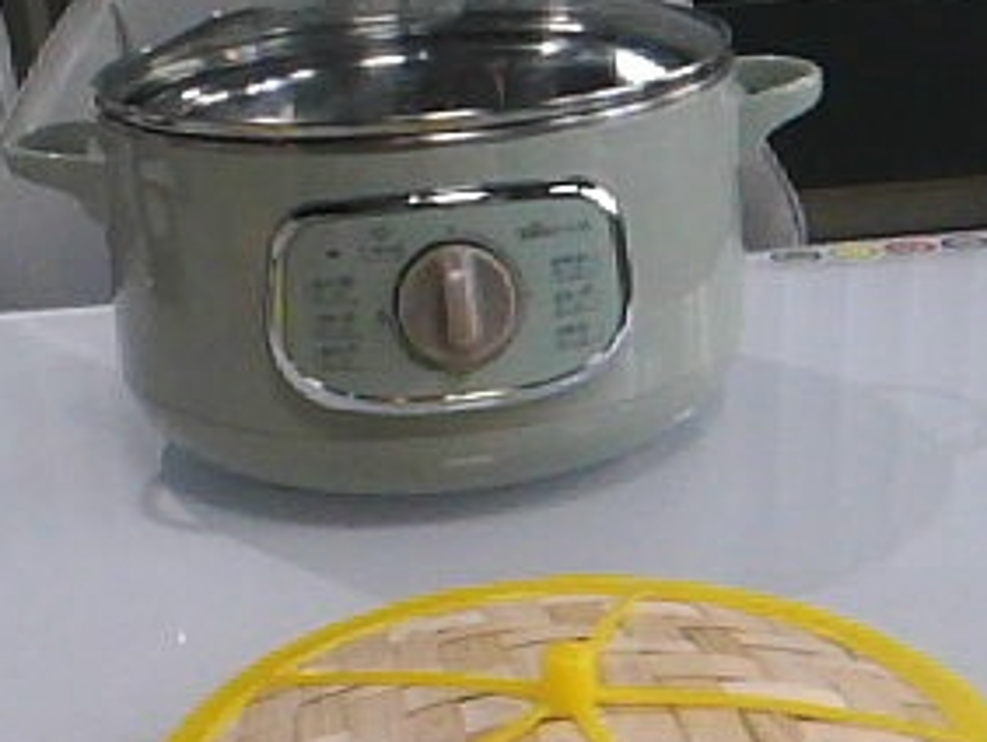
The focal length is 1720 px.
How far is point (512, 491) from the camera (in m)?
0.640
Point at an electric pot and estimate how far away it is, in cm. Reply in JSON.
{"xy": [414, 208], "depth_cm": 55.6}
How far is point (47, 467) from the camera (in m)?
0.695
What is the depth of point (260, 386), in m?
0.594
